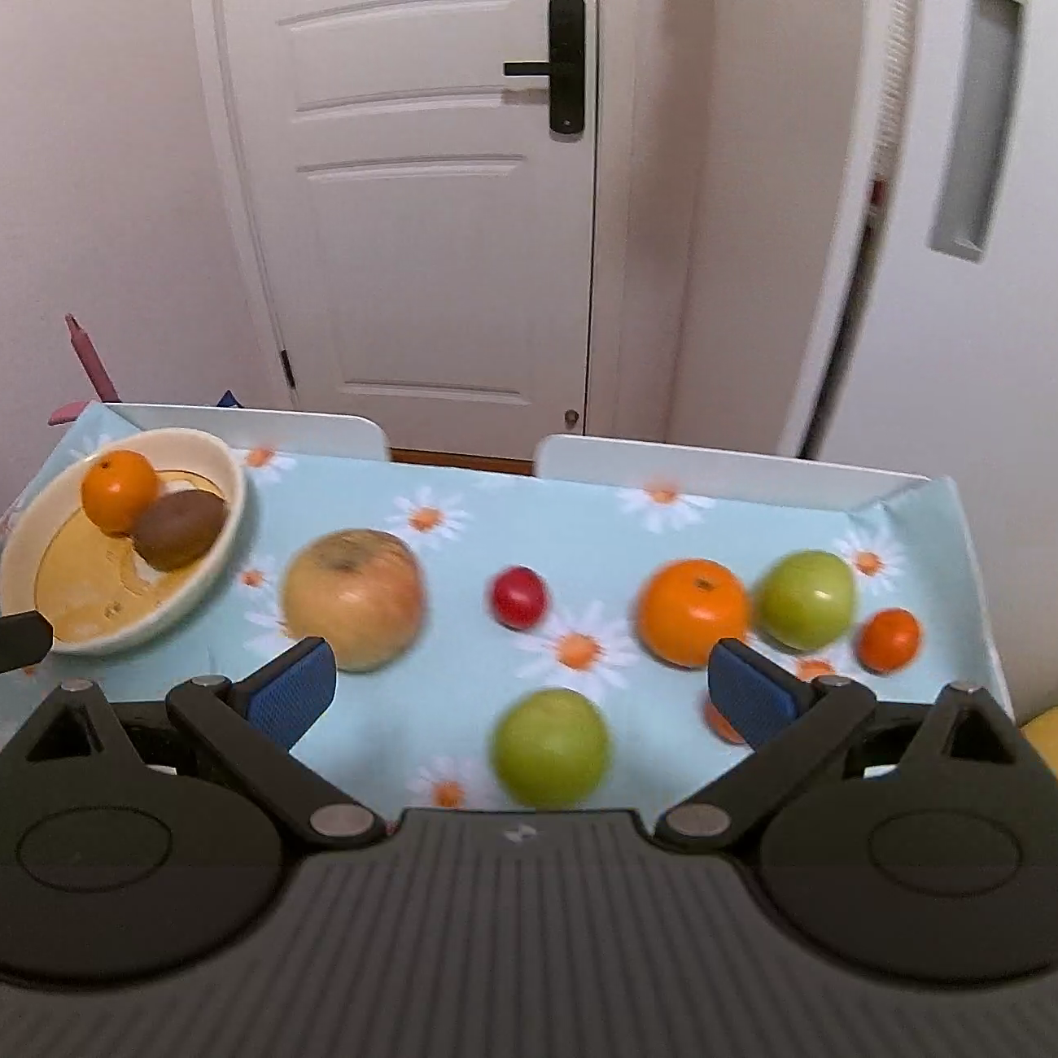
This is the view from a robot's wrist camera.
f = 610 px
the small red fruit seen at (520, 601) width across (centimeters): 3.2
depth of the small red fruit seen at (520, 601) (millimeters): 316
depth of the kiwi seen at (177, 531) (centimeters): 33.5
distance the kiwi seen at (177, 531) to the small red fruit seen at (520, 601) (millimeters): 216
